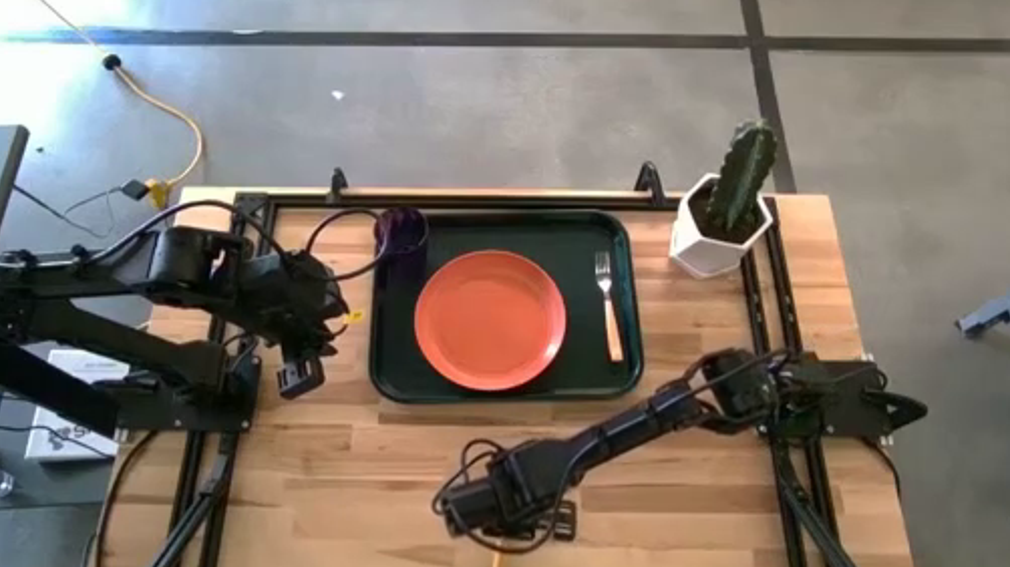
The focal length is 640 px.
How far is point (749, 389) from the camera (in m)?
0.711
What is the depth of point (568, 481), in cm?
72.3
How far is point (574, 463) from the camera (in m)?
0.727
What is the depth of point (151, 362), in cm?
85.0
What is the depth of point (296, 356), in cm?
73.9
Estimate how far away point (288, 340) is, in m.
0.760
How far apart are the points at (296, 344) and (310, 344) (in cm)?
2.0
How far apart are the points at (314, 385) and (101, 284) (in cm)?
23.8
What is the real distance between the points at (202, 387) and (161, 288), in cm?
32.8
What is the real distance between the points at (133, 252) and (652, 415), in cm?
56.2
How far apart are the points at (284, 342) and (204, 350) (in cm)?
21.7
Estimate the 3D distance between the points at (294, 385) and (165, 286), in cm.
18.1
